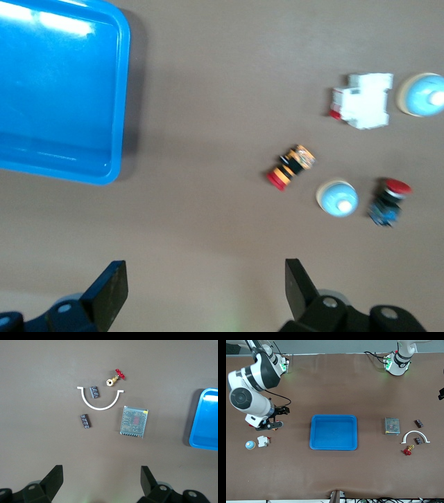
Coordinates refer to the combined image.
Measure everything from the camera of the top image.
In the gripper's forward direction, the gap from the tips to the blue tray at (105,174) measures 27 centimetres.
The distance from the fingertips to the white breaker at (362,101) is 34 centimetres.
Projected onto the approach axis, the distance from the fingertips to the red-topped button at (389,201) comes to 29 centimetres.
